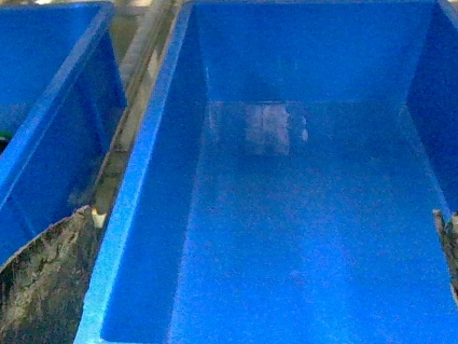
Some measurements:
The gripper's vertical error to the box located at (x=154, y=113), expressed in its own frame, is 0.129 metres down.
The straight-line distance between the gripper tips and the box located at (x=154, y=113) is 0.336 metres.
